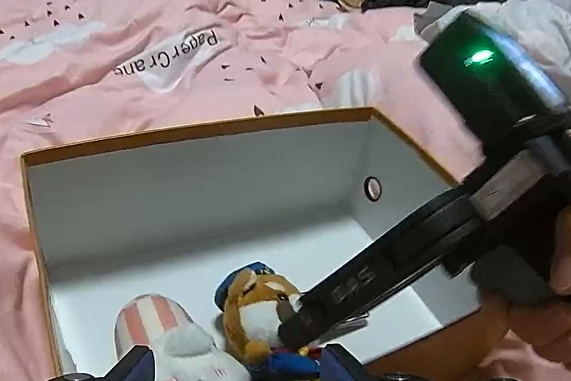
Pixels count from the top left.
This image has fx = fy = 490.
<question>If I poke the box located at [166, 212] on its right side, will it slide toward the centre of the photo?</question>
<answer>No</answer>
<question>Which way must the camera pan, right or left, for the box located at [166, 212] to leave the frame without ever passing the middle?</question>
<answer>Right</answer>
<question>If this photo were printed on thin paper and viewed from the front, which side would the striped hat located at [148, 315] be on, right or left?</question>
<answer>Left</answer>
